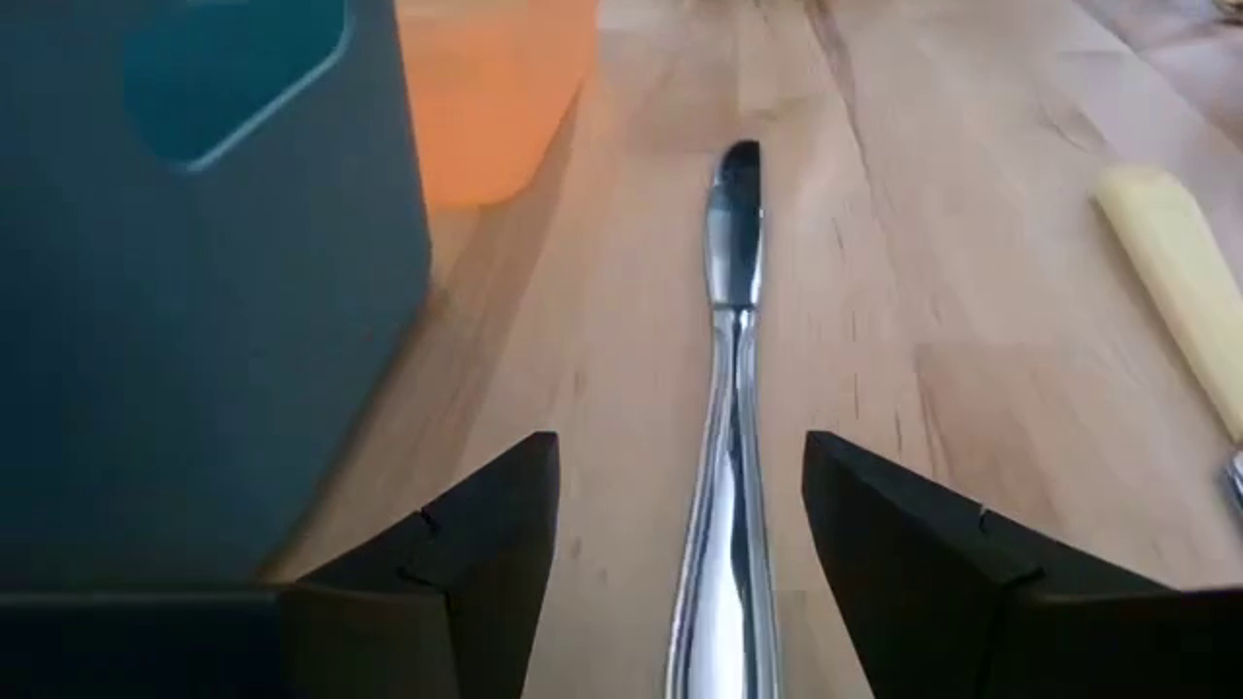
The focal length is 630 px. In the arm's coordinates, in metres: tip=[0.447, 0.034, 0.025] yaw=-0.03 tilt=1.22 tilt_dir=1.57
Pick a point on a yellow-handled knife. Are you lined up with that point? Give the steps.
Yellow-handled knife: pixel (1146, 200)
Spot straight below the gripper: (685, 551)
Gap right in the picture ≈ 0.146 m
Gap up in the picture ≈ 0.103 m
Picture right, in the arm's axes = (cos(yaw), sin(yaw)) = (cos(-0.03), sin(-0.03)) = (1.000, -0.030)
Picture up, in the arm's axes = (-sin(yaw), cos(yaw)) = (0.030, 1.000)
Move = gap right × picture right + gap up × picture up = 0.146 × (1.000, -0.030) + 0.103 × (0.030, 1.000) = (0.149, 0.099) m
Target = tip + move = (0.447, 0.034) + (0.149, 0.099) = (0.596, 0.133) m
Distance to move = √(0.149² + 0.099²) = 0.179 m
Lined up (within 0.02 m)? 0.179 ≥ 0.02, so no
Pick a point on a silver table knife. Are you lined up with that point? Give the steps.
Silver table knife: pixel (723, 643)
Spot straight below the gripper: (685, 551)
Gap right in the picture ≈ 0.006 m
Gap up in the picture ≈ -0.019 m
Picture right, in the arm's axes = (cos(yaw), sin(yaw)) = (cos(-0.03), sin(-0.03)) = (1.000, -0.030)
Picture up, in the arm's axes = (-sin(yaw), cos(yaw)) = (0.030, 1.000)
Move = gap right × picture right + gap up × picture up = 0.006 × (1.000, -0.030) + (-0.019) × (0.030, 1.000) = (0.005, -0.019) m
Target = tip + move = (0.447, 0.034) + (0.005, -0.019) = (0.452, 0.015) m
Distance to move = √(0.005² + (-0.019)²) = 0.01965 m
Lined up (within 0.02 m)? 0.01965 < 0.02, so yes
